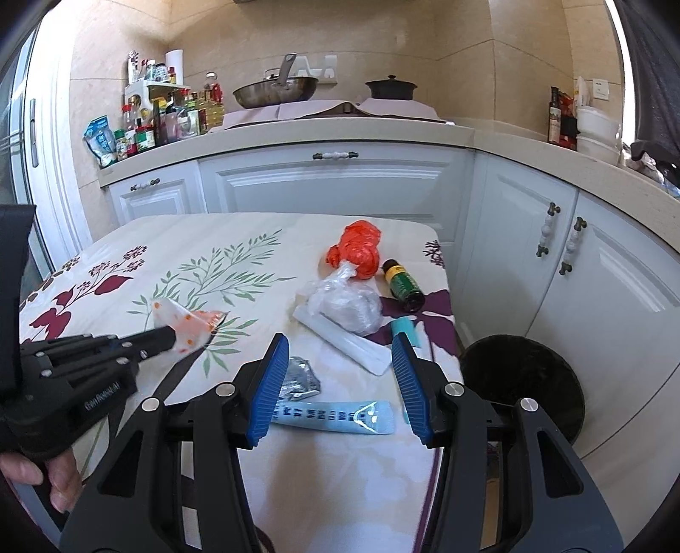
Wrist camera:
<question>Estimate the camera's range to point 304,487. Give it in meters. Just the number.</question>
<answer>0.11</answer>
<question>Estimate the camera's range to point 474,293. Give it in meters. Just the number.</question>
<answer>0.75</answer>
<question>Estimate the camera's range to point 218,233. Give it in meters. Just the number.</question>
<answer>0.41</answer>
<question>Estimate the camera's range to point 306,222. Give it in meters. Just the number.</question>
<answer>0.43</answer>
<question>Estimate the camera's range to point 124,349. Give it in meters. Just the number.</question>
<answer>0.11</answer>
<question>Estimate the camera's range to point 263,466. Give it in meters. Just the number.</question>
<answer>0.12</answer>
